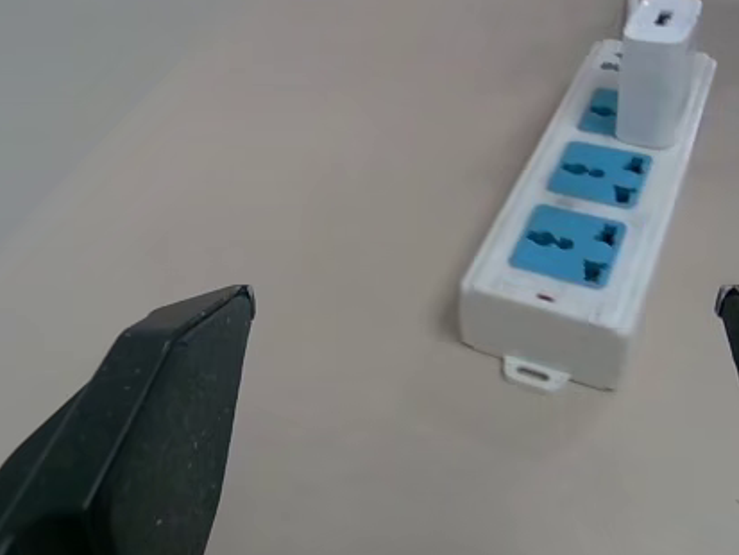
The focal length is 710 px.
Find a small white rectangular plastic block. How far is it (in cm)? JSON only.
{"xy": [557, 328], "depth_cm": 22.5}
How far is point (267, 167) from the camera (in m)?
0.329
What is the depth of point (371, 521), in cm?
20.8
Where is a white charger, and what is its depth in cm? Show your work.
Position in the image: (661, 27)
Edge pixels: (621, 65), (690, 74)
Span in the image = √((690 − 621)² + (74 − 65)²) = 70 px
Real span ≈ 2.5 cm
Depth = focal length × real span ÷ span in the image = 710 × 2.5 ÷ 70 = 25.4 cm
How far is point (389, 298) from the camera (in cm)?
26.9
